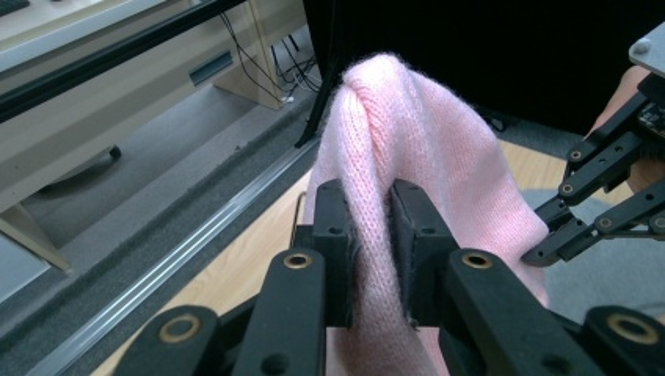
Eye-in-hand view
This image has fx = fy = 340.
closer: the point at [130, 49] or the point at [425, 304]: point at [425, 304]
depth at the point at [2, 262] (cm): 108.1
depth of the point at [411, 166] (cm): 12.2
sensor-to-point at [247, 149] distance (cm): 159.9
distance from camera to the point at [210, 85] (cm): 203.7
